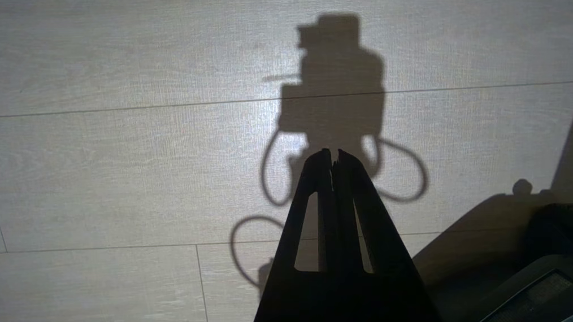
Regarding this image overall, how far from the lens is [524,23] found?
0.445m

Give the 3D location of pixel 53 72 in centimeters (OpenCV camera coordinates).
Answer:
(-30.1, -11.4, 49.3)

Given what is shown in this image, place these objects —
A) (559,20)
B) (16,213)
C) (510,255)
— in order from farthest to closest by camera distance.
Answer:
(16,213) > (510,255) > (559,20)

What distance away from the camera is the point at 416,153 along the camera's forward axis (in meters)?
0.486

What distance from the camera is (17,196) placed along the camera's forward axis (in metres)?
0.537

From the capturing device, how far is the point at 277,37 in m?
0.466

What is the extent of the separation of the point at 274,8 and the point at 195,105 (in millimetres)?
157

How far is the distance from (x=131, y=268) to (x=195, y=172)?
7.26 inches

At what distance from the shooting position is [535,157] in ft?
1.566

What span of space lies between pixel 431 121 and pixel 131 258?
1.525ft

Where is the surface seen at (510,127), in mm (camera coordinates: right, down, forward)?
(293, -44, 472)

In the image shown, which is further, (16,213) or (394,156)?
(16,213)

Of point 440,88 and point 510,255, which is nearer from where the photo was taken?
point 440,88

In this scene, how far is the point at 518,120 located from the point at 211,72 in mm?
402

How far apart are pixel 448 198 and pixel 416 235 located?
68 mm

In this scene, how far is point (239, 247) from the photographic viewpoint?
1.734 feet

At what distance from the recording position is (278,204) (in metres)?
0.511

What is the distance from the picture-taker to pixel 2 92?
1.656ft

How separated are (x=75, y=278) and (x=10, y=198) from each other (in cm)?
14.7

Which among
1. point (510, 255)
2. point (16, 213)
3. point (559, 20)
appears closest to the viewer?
point (559, 20)

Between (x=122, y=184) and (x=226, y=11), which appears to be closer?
(x=226, y=11)

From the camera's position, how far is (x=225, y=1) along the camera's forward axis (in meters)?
0.461

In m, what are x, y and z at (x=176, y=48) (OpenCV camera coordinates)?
(-0.138, -0.142, 0.476)
